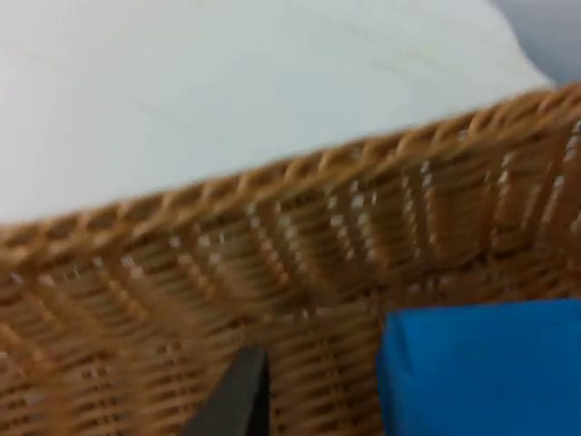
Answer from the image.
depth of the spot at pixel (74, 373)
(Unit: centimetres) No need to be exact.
I'd estimate 20 cm.

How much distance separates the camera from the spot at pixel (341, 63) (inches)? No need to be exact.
Depth: 11 in.

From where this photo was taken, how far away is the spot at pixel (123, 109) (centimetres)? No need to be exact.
Depth: 27 cm.

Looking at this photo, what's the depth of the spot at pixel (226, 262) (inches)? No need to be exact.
Maybe 7 in.

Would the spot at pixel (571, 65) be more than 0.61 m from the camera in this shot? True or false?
False.

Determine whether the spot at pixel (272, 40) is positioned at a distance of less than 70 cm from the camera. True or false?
True.

